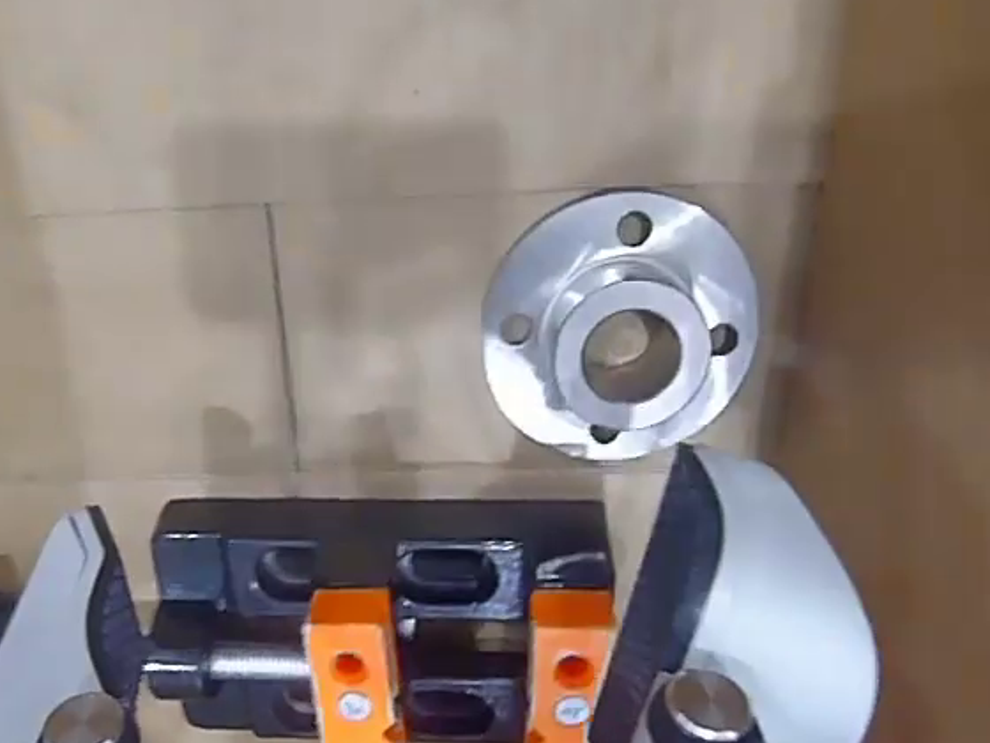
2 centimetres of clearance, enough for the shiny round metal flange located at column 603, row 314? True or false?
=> False
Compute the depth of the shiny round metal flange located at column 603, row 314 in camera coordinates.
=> Around 16.3 centimetres
